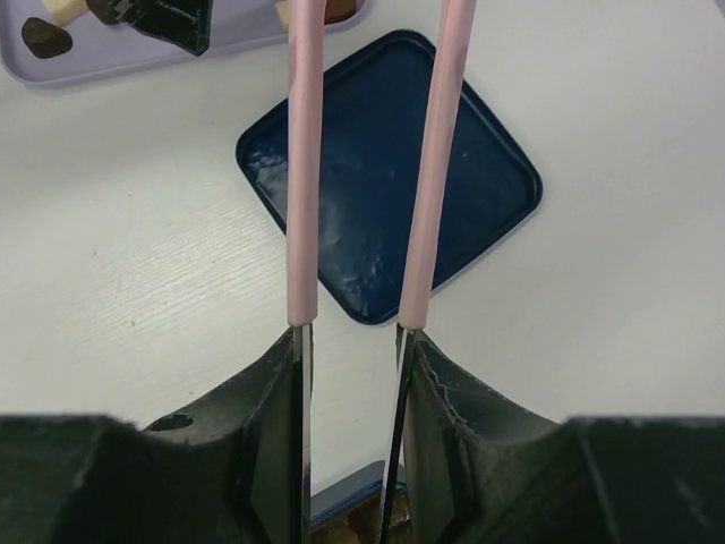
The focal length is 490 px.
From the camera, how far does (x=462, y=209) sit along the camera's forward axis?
1.260 feet

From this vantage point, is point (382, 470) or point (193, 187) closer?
point (382, 470)

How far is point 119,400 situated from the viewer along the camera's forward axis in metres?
0.363

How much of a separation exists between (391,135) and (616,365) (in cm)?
24.8

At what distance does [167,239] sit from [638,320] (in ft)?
1.213

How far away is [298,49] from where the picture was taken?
4.02 inches

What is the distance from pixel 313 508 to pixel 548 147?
0.324m

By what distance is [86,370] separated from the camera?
366 mm

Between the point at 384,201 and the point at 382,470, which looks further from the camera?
the point at 384,201

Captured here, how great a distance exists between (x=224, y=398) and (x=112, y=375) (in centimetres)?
32.8

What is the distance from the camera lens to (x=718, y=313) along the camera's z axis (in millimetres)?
377

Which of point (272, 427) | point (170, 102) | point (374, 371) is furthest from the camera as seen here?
point (170, 102)

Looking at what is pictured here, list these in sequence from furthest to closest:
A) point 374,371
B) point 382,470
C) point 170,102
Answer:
point 170,102
point 374,371
point 382,470

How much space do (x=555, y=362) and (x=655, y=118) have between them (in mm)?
217

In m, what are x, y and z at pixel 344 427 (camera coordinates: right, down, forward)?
(-0.013, 0.115, 0.362)

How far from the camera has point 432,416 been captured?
0.080 metres

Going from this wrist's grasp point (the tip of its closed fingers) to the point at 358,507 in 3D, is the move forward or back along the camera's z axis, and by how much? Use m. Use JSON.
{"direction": "forward", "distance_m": 0.160}

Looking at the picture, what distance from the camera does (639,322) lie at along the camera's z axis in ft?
1.232

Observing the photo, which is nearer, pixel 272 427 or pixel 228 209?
pixel 272 427

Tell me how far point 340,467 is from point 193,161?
10.31 inches

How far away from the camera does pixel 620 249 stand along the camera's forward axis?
0.383 m

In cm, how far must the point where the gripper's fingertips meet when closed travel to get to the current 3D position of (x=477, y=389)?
6.2

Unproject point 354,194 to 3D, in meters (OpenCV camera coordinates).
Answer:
(-0.007, -0.061, 0.384)

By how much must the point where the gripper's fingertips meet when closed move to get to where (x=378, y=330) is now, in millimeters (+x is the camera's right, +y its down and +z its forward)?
(15, 27, 223)

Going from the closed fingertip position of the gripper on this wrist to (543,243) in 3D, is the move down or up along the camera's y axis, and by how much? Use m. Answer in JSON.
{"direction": "up", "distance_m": 0.040}

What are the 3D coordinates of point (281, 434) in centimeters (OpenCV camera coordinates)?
(-1.5, 3.0, 8.9)

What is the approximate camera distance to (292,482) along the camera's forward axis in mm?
103
